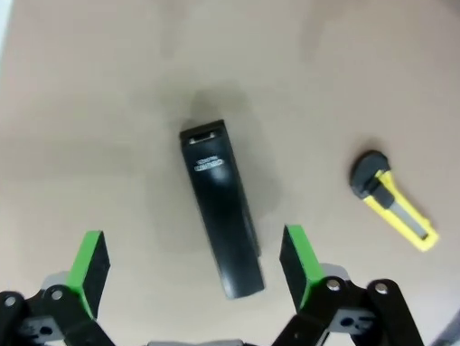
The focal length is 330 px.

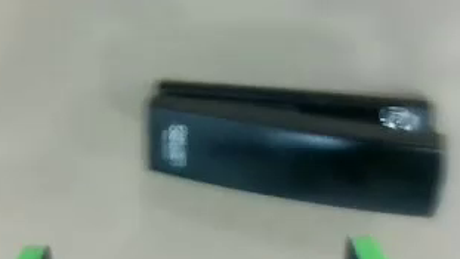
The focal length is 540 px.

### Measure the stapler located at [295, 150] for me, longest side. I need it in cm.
11.2 centimetres

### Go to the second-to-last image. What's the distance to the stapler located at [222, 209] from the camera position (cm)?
20.0 centimetres

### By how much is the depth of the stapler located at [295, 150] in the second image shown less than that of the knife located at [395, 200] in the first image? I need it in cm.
5.0 centimetres

